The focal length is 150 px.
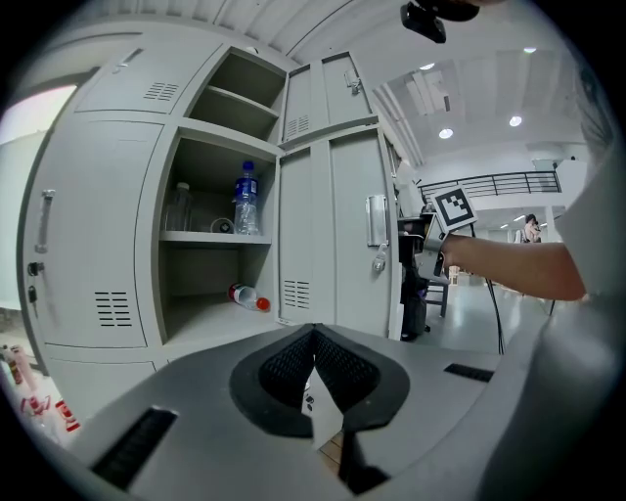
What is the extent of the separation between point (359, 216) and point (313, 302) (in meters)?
0.195

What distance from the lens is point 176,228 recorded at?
0.344m

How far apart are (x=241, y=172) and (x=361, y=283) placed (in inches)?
18.73

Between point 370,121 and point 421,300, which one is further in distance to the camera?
point 421,300

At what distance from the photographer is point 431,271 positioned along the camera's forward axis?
214 mm

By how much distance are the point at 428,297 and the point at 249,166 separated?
250.5cm

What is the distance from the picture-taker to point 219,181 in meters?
0.450

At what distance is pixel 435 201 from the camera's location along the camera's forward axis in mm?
192

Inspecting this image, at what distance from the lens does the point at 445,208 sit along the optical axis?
0.182 meters

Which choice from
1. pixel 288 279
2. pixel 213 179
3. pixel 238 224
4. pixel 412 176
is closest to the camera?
pixel 288 279

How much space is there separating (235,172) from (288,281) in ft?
1.266

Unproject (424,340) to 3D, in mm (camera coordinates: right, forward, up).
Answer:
(1075, 1095, -848)

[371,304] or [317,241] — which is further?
[317,241]

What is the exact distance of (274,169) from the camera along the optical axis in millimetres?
383

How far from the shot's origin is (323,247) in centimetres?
28.6

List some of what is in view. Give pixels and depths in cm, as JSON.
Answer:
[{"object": "blue-labelled bottle", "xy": [245, 200], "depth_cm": 37.7}, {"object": "red-capped bottle", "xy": [247, 296], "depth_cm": 44.7}]

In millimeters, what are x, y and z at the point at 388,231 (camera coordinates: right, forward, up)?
(130, 233, 35)

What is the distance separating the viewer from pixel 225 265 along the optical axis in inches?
23.11
